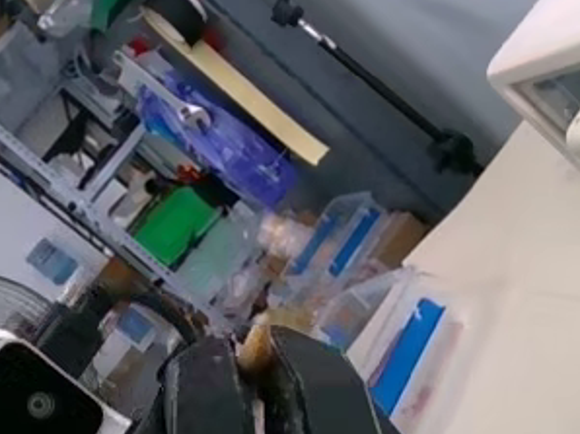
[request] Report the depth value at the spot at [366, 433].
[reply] 7.1 centimetres
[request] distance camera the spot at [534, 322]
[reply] 56.4 centimetres
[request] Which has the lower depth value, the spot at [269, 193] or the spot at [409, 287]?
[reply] the spot at [409, 287]
